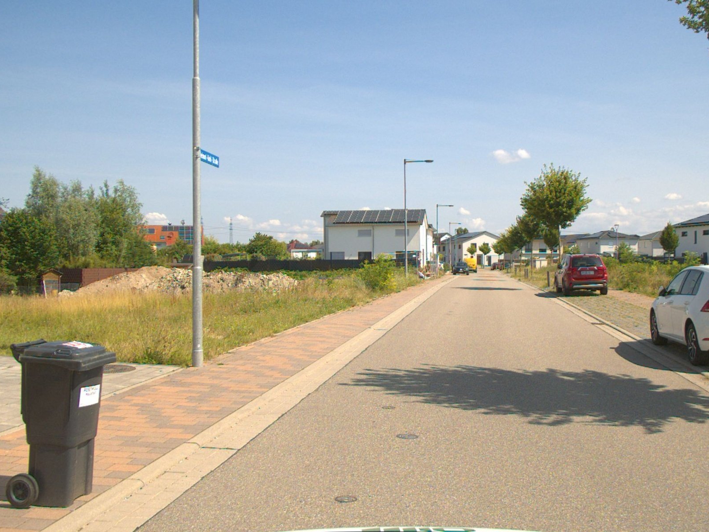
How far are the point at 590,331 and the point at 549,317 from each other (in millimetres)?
3696

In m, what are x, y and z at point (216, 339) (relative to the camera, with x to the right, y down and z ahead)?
(-2.41, 1.22, 12.58)

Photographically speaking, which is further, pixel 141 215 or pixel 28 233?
pixel 141 215

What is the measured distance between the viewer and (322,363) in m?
10.5

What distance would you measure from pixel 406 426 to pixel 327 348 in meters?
5.61

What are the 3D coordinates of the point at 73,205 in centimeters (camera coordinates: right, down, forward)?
(-2361, -491, 6113)

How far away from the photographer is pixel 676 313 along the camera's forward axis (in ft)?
38.6

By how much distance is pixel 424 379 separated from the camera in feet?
30.9

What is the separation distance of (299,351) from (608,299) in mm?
17518

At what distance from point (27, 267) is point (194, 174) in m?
47.0

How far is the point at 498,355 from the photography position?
38.5 ft

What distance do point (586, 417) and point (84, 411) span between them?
4921 mm

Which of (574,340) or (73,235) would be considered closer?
(574,340)

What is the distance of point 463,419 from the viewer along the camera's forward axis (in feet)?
23.3

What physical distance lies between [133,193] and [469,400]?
235ft

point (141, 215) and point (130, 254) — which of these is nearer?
point (130, 254)

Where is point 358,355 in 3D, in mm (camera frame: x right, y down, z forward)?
(61, 1387, 11690)

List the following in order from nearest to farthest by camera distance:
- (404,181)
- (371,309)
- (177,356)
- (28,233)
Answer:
(177,356) → (371,309) → (404,181) → (28,233)

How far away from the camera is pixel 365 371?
33.0 ft

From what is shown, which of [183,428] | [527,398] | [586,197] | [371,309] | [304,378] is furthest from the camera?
[586,197]

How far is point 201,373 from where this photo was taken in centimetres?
943

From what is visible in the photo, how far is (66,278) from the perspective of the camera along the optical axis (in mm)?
59820

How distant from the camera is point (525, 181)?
119ft
